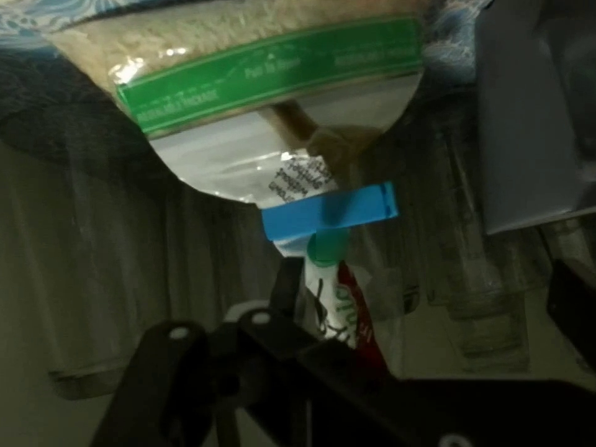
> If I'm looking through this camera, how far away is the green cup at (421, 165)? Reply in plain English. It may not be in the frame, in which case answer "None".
None
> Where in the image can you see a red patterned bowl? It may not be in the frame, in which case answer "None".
None
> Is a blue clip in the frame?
yes
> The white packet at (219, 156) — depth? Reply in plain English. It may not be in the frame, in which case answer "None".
By my estimate, the white packet at (219, 156) is 164 mm from the camera.
